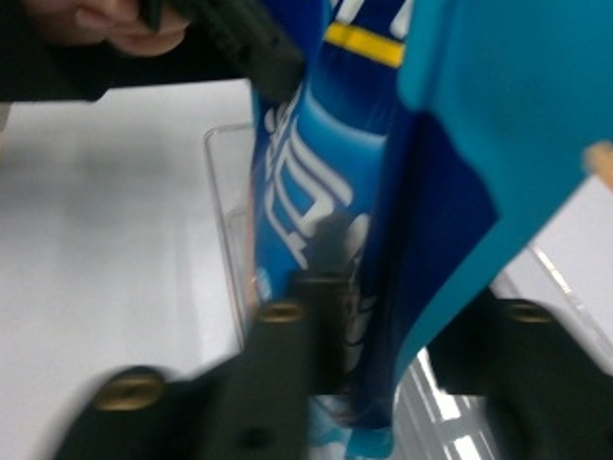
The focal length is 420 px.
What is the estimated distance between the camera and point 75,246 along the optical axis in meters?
0.303

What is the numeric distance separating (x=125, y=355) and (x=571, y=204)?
1.151ft

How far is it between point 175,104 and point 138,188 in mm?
114

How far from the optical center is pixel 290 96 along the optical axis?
0.484 feet

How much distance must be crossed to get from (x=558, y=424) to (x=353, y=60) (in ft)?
0.244

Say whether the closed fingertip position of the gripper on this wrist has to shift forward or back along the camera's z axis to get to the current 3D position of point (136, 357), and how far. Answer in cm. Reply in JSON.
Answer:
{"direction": "forward", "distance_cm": 13.9}

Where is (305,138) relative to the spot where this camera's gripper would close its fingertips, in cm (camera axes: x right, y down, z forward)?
(-1.8, -3.1, 0.0)

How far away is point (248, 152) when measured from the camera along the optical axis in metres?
0.270

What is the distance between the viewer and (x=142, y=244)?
30.3cm

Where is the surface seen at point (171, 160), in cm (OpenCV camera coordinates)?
(-11.3, -5.9, 36.0)

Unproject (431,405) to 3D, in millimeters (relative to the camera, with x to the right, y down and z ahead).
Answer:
(71, 99, 231)

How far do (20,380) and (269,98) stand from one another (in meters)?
0.214

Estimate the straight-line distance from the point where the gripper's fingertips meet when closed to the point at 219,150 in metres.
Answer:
0.175

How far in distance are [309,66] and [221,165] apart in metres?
0.136

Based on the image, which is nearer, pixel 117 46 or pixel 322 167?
pixel 322 167

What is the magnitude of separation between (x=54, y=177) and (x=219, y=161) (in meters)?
0.170

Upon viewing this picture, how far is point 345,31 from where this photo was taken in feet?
0.280

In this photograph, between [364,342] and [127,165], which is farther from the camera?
[127,165]

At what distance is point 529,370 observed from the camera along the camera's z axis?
5.6cm

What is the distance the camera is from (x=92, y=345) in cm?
25.5

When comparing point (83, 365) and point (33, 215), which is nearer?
point (83, 365)

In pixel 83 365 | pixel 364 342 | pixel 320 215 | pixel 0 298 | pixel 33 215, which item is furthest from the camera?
pixel 33 215

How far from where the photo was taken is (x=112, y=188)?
1.113ft

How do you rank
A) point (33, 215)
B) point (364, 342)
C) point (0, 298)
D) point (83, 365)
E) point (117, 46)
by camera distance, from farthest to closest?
point (33, 215)
point (0, 298)
point (83, 365)
point (117, 46)
point (364, 342)

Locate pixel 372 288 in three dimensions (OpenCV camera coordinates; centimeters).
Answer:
(1.3, 1.1, 7.9)

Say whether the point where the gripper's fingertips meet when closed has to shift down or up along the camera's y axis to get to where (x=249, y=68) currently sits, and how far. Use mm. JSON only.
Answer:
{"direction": "up", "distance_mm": 64}

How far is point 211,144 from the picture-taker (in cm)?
25.9
